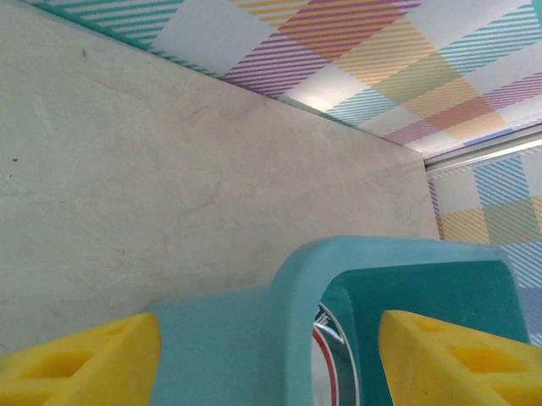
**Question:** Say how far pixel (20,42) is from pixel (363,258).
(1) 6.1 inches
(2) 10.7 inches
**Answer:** (2) 10.7 inches

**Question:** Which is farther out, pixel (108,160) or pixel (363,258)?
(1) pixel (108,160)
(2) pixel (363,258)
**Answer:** (1) pixel (108,160)

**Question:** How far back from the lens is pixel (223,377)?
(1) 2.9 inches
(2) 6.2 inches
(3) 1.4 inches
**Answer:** (2) 6.2 inches

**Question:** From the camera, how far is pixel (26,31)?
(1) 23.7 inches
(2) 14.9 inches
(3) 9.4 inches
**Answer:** (3) 9.4 inches

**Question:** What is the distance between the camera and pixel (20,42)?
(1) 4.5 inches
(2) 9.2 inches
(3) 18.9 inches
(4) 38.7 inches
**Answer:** (2) 9.2 inches

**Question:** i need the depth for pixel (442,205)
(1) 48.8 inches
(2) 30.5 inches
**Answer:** (2) 30.5 inches

